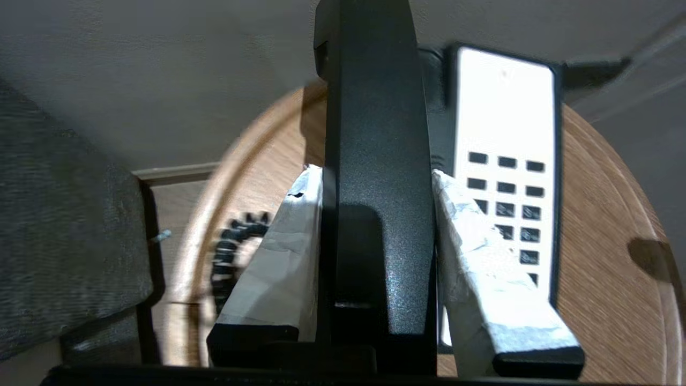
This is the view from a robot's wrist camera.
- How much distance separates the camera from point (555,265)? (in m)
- approximately 0.24 m
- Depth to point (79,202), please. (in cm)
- approximately 42 cm
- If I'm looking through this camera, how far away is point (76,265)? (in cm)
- approximately 39 cm
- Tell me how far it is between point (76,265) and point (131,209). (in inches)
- approximately 8 in
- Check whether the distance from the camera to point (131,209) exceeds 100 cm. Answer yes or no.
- no
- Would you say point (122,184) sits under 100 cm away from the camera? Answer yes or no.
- yes
